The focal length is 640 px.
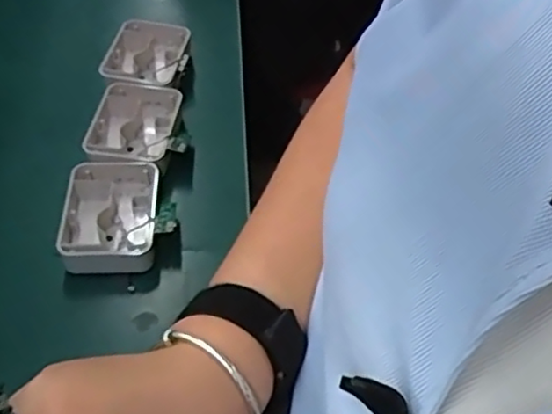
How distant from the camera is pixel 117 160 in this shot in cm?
75.1

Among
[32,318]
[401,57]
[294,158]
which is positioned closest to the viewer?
[401,57]

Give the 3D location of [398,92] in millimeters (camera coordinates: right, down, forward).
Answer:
(47, -45, 243)

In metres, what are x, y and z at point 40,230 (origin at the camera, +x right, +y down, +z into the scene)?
(-0.349, 0.032, 0.961)

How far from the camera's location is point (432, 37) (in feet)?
0.780

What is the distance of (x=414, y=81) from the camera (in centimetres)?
23.9

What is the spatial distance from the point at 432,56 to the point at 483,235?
0.075 meters

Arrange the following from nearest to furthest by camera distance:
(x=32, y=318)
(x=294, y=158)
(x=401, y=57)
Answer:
(x=401, y=57) → (x=294, y=158) → (x=32, y=318)

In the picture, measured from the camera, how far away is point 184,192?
2.566 ft

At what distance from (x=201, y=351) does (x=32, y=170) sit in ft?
2.473

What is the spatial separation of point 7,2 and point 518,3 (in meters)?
0.927

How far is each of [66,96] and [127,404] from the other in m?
0.812

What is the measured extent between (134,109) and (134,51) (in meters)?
0.128

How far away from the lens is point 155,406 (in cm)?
26.4

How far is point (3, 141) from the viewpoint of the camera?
36.75 inches

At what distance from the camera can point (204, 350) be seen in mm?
301

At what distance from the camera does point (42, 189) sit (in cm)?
97.1

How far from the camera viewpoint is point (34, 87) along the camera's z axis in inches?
38.03

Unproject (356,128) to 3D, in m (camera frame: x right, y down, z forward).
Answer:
(0.033, -0.032, 0.259)

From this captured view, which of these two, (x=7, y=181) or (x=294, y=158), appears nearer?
(x=294, y=158)

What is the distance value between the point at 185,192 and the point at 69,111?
316 millimetres

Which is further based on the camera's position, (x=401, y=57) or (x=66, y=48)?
(x=66, y=48)

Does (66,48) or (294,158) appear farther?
(66,48)
